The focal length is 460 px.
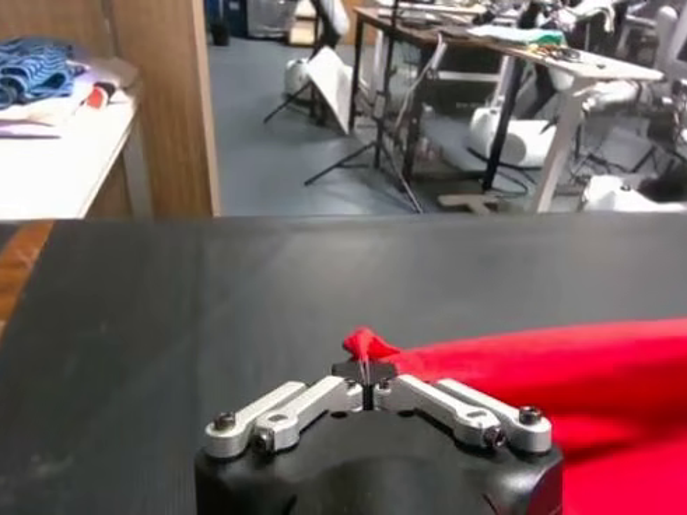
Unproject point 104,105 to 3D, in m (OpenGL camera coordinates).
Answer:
(-0.383, 0.243, -0.733)

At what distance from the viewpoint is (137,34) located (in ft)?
3.053

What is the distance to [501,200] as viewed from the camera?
238.1 centimetres

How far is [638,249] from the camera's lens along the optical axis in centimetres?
50.6

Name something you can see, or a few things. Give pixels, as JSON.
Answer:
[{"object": "red tuft", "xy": [364, 343]}]

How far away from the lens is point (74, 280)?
0.379m

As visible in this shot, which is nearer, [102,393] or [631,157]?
[102,393]

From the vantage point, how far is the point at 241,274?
40.5 cm

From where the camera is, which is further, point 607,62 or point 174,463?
point 607,62

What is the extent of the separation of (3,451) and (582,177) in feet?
9.918

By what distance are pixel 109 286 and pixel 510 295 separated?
0.346 m

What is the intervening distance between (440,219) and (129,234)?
327 millimetres

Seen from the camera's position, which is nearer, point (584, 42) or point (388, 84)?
point (388, 84)

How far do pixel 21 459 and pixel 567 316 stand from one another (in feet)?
1.329

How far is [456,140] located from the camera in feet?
10.411

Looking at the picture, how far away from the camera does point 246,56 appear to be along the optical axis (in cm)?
483.3

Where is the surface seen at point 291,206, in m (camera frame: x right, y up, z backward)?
(-0.249, 0.245, -2.211)

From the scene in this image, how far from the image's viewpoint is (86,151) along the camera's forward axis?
61.4 cm
